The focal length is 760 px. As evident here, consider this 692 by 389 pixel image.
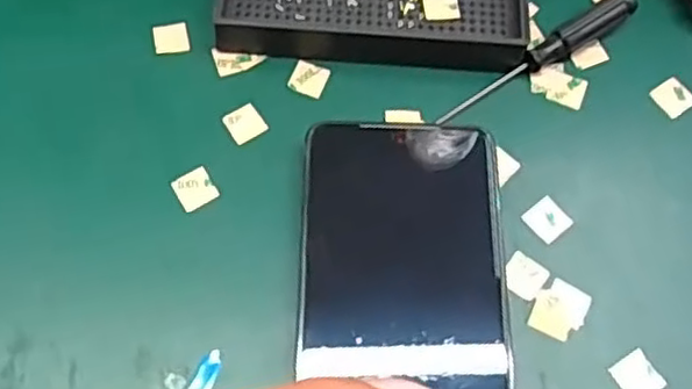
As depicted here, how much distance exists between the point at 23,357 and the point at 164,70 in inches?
5.29

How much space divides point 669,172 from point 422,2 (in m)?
0.128

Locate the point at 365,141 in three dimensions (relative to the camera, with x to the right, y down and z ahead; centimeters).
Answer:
(0.8, -2.2, 31.3)

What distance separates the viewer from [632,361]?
0.300m

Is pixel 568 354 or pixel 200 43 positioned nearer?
pixel 568 354

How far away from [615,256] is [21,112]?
0.849 feet

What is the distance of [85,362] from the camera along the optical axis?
28.8 cm

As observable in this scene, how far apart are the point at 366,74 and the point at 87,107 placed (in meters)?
0.125

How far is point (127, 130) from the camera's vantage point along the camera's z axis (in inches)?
12.75

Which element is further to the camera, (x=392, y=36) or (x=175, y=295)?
(x=392, y=36)

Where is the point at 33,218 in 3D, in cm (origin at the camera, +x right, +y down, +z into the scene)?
(-12.9, 1.0, 30.8)

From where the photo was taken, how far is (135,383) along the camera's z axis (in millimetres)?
287

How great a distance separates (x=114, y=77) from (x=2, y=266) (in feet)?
0.312

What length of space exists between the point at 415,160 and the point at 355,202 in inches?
1.21

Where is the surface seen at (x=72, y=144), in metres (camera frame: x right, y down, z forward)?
(-0.118, -0.022, 0.321)

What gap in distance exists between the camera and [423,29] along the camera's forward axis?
33.4 cm

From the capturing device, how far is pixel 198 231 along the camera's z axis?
12.22 inches

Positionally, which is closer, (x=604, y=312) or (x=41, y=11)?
(x=604, y=312)

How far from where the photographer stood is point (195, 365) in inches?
11.45

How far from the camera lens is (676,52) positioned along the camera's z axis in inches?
13.79

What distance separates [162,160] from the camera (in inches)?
12.58
